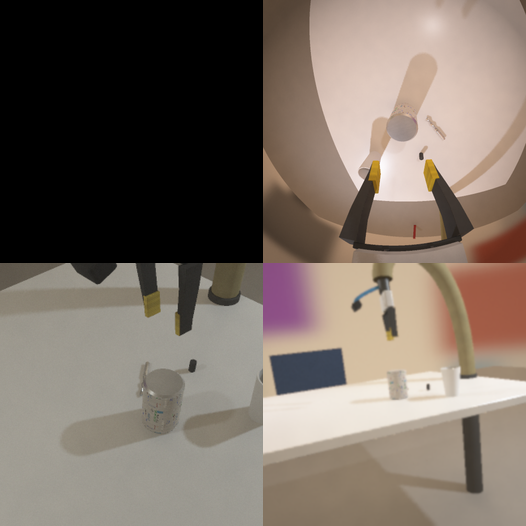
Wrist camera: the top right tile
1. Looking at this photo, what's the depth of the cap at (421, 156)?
Close to 15.6 in.
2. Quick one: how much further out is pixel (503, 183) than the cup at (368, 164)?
Roughly 3.8 in farther from the camera.
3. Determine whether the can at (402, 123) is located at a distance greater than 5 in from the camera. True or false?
True
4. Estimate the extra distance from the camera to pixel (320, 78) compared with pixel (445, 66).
2.3 in farther.
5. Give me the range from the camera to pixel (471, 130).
About 13.8 in from the camera.
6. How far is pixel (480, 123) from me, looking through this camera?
I'd estimate 13.1 in.
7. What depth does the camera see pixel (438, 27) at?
Roughly 8.8 in.
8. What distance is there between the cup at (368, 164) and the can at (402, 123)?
Estimated: 7.6 in.
